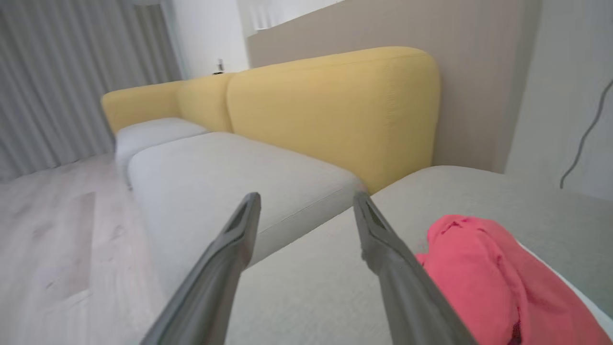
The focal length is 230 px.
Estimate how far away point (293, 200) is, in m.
0.59
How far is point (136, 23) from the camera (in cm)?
261.8
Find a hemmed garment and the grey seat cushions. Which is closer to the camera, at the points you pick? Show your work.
Hemmed garment: pixel (488, 278), depth ≈ 20.1 cm
Grey seat cushions: pixel (230, 167), depth ≈ 79.3 cm
Depths: 20.1 < 79.3
Closer to the camera: hemmed garment
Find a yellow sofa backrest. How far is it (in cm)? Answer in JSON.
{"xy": [335, 110], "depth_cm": 76.4}
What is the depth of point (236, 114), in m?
1.39
